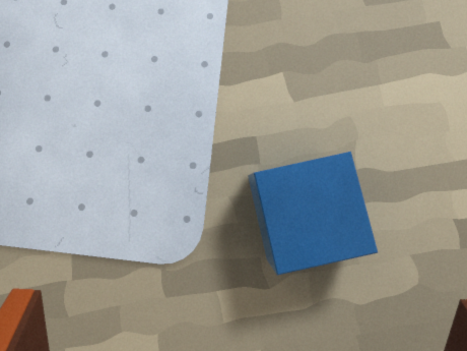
Prompt: In order to align with the cube seen at [312, 214], should the arm translate left or right? Tell me briefly.
Response: Right, as far as I can tell.

Prompt: In order to align with the spot at pixel [295, 310], should the arm translate left or right? Tell me briefly.
Response: Right, as far as I can tell.

Prompt: how far ahead of the gripper tips is the cube seen at [312, 214] along its axis
Tell me briefly.
Response: Approx. 7.4 cm.

Prompt: if the hand moves 5.6 cm straight ahead, does it still fall short of the spot at pixel [295, 310]
Response: yes

